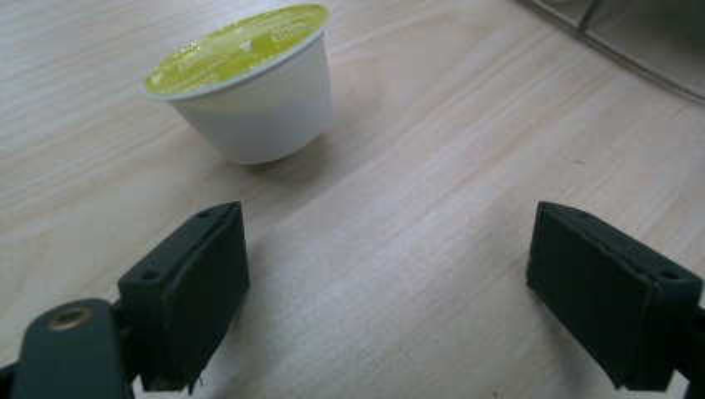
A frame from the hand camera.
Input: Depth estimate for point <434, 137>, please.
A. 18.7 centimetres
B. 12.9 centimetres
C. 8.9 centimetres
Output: B. 12.9 centimetres
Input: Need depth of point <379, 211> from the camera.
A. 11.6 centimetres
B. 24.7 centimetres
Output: A. 11.6 centimetres
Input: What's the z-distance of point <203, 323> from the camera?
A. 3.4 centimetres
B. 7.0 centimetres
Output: B. 7.0 centimetres
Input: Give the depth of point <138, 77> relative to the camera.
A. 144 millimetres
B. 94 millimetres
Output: A. 144 millimetres
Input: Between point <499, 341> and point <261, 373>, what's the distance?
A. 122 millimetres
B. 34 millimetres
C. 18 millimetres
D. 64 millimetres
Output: D. 64 millimetres
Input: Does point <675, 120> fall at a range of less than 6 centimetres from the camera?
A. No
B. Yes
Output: A. No
